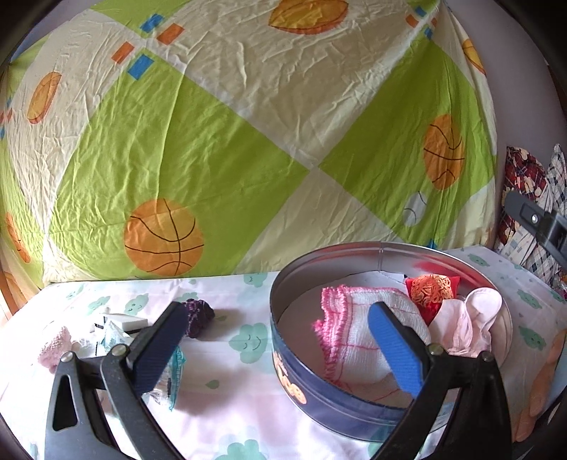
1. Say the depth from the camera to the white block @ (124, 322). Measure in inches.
7.3
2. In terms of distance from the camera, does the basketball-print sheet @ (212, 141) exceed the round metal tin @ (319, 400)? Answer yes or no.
yes
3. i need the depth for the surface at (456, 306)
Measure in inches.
6.8
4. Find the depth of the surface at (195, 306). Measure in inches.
9.7
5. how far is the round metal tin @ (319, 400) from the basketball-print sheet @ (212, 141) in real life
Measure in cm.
31.0
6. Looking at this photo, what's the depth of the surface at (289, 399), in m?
0.155
